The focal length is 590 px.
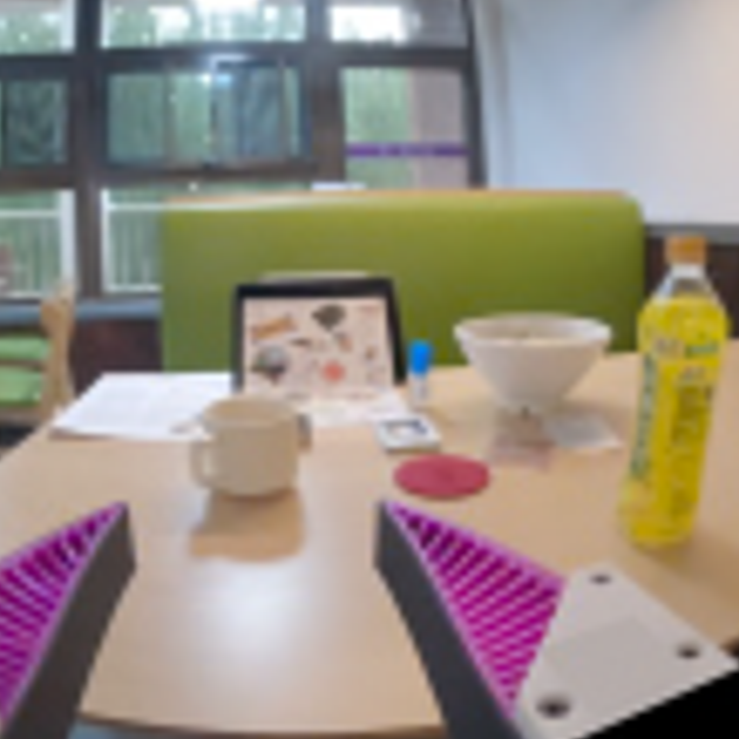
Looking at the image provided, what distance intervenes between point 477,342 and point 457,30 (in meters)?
2.615

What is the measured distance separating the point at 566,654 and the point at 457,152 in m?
3.005

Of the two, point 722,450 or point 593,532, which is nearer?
point 593,532

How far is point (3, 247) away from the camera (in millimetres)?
2537

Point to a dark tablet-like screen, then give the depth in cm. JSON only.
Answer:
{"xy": [315, 335], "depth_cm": 87.9}

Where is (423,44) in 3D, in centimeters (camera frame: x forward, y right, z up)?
(265.3, 32.9, 160.3)

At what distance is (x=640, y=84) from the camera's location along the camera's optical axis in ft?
4.916

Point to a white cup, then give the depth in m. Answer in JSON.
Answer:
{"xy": [254, 444], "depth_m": 0.486}

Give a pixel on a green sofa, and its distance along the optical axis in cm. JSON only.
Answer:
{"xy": [403, 261], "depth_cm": 143.2}

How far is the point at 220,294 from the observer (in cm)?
136.8

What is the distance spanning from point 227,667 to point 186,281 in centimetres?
117.9

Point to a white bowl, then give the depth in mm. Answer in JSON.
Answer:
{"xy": [532, 369], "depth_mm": 659}

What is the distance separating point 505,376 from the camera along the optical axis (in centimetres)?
68.6

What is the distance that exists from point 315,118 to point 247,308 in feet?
6.905

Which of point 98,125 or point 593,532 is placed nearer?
point 593,532

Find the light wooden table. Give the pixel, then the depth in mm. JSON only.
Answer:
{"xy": [261, 613], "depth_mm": 348}

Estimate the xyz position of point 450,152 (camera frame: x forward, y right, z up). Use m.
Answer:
(2.830, 0.437, 1.068)

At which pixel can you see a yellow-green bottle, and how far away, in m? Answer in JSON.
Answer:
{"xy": [681, 403], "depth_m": 0.371}

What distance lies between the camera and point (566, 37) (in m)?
1.840

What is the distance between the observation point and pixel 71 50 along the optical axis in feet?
7.695

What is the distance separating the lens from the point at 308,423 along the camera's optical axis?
0.692 metres

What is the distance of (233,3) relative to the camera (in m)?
2.469

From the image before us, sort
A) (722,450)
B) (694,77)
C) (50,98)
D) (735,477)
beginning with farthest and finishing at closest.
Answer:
(50,98) → (694,77) → (722,450) → (735,477)
